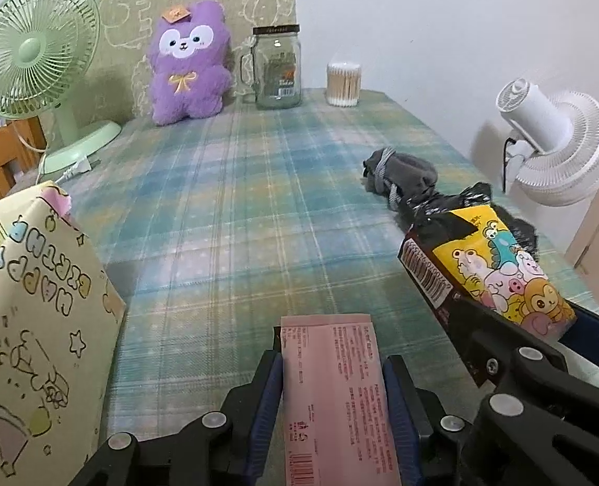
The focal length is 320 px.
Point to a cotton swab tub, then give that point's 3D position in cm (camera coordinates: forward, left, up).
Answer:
(343, 85), at (47.1, -6.4, 25.6)

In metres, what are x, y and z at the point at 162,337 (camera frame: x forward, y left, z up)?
(0.169, 0.081, -0.053)

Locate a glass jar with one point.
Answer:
(277, 69)

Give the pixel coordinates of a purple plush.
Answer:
(187, 62)

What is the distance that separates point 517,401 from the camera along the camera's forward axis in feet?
0.145

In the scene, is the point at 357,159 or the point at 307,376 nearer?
the point at 307,376

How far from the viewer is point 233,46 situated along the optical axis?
0.505 meters

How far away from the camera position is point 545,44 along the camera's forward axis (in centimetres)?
50.2

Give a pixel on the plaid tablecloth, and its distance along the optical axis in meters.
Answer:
(233,226), 0.246 meters

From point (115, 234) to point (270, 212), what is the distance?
140 millimetres

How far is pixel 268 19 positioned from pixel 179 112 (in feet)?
0.777

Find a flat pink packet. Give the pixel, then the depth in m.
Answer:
(339, 414), 0.100 m

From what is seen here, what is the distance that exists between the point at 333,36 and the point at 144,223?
1.612 ft

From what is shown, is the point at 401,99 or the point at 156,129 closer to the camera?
the point at 156,129

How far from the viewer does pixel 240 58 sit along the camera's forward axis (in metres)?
0.522

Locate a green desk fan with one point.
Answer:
(39,65)

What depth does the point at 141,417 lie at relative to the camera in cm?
13.1

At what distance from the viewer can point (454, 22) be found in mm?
495

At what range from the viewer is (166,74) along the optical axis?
434 mm

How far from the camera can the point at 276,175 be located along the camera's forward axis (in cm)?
30.4

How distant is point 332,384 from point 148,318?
12.8cm

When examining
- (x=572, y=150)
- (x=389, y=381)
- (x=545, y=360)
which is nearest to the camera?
(x=545, y=360)

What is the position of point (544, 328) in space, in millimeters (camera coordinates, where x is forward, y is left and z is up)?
(91, -91, -30)
